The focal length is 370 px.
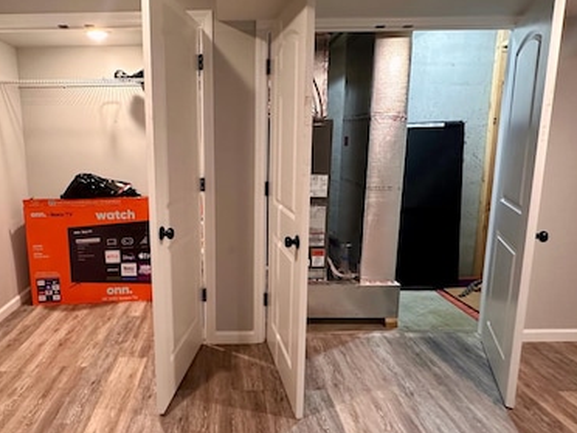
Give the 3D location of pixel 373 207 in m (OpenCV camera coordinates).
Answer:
(0.55, -0.07, 2.80)

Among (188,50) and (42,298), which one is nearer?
(188,50)

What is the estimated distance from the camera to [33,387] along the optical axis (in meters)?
1.84

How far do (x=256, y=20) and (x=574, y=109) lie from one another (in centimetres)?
198

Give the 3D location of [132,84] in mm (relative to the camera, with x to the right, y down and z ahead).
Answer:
(-1258, -1058, 2779)

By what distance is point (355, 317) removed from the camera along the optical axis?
290cm

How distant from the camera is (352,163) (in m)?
2.92

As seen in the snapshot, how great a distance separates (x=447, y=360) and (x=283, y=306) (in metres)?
1.15

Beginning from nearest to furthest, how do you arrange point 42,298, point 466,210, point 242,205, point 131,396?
point 131,396
point 242,205
point 42,298
point 466,210

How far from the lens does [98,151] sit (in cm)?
312

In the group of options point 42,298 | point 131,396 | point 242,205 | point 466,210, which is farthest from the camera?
point 466,210

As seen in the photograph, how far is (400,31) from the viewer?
2.56 meters

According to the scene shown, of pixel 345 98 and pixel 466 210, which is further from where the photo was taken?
pixel 466 210

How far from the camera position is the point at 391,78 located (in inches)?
104

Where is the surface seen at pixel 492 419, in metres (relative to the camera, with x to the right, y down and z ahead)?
(0.93, 0.96, 2.04)

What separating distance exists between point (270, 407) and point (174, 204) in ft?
3.70

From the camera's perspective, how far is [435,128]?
144 inches

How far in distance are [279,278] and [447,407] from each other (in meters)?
1.03

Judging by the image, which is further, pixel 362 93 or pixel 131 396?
pixel 362 93

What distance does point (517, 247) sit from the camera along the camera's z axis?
208 centimetres

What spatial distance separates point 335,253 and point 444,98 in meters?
1.86

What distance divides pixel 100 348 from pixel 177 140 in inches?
58.2

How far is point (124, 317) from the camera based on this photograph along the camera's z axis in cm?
269
